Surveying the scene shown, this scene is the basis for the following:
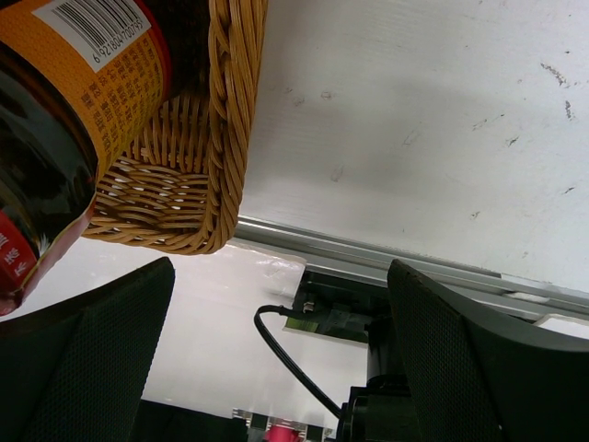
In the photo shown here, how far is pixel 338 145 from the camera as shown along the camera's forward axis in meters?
0.21

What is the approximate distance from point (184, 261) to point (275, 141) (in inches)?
6.29

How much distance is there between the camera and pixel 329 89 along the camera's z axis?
18.2 cm

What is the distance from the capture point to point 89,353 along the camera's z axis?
9.0cm

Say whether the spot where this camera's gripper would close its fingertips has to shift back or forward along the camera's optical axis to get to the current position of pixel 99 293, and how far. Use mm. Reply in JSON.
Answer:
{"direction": "back", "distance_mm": 47}

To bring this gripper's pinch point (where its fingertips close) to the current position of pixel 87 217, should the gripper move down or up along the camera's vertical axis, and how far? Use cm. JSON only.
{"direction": "up", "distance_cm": 1.9}

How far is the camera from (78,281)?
380mm

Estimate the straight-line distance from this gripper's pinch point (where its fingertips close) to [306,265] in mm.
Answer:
149

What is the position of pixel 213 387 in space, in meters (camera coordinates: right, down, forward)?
(-0.135, 0.268, 0.599)

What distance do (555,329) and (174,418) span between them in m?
0.73

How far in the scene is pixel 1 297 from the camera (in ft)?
0.25

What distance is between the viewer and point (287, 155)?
0.22 metres

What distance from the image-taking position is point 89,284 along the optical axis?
38.0 centimetres

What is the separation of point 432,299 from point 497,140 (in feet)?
0.42

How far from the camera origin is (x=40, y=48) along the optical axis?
3.28 inches

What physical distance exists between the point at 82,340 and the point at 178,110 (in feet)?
0.47

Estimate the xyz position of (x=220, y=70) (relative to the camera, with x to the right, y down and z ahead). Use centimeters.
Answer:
(-2.5, -5.3, 12.3)

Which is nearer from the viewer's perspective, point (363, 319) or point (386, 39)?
point (386, 39)

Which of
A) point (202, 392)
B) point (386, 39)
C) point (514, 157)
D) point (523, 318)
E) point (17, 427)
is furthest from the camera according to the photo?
point (202, 392)

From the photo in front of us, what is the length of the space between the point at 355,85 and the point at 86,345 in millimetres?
157

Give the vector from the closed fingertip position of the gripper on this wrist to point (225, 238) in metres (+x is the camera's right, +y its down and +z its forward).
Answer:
(-0.029, -0.010, 0.037)

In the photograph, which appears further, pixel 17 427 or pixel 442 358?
pixel 442 358

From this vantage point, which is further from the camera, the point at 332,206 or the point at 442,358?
the point at 332,206

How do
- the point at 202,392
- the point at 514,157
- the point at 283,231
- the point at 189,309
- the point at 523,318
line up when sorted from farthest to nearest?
the point at 202,392
the point at 189,309
the point at 523,318
the point at 283,231
the point at 514,157

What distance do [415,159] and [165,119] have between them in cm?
14.3

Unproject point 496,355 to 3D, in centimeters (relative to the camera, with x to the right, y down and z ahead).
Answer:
(3.9, 2.5, 6.9)

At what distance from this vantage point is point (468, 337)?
0.08m
